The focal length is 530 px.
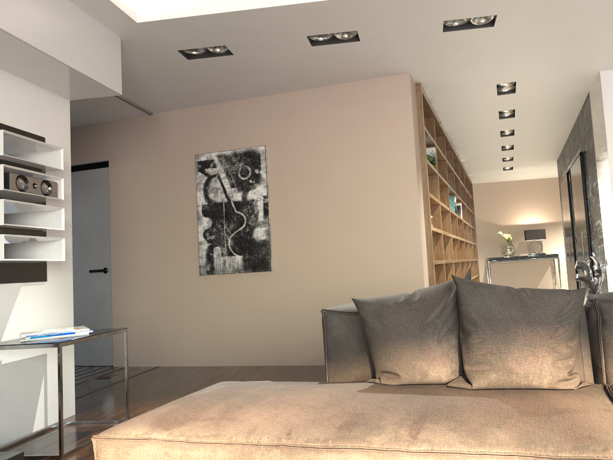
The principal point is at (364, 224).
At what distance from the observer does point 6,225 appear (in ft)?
8.88

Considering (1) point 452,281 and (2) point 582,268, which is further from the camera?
(2) point 582,268

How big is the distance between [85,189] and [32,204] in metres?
2.88

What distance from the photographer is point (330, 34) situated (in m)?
3.80

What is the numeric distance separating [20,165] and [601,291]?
17.5 ft

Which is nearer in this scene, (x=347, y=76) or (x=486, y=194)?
(x=347, y=76)

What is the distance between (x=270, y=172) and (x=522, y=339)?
357 cm

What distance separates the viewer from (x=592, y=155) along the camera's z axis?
551 centimetres

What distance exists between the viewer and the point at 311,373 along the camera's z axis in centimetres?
432

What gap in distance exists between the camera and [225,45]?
3810 millimetres

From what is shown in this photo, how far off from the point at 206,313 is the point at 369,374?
10.8 feet

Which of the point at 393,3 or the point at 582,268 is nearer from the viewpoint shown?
the point at 582,268

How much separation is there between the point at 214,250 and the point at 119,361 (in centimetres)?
153

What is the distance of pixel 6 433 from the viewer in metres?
2.88

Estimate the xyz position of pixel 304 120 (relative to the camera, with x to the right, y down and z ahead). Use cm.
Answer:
(-55, -96, 484)

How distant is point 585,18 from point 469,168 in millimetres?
5861

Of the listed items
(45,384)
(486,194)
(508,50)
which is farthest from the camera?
(486,194)

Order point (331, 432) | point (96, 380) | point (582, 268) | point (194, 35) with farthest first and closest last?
point (96, 380)
point (194, 35)
point (582, 268)
point (331, 432)

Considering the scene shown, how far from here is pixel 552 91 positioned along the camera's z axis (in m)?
5.36

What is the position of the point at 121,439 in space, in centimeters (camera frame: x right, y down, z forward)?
(-74, 65, 159)

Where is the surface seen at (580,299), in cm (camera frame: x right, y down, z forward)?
(76, 26, 185)

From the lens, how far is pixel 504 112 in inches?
239

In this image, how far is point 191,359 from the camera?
197 inches
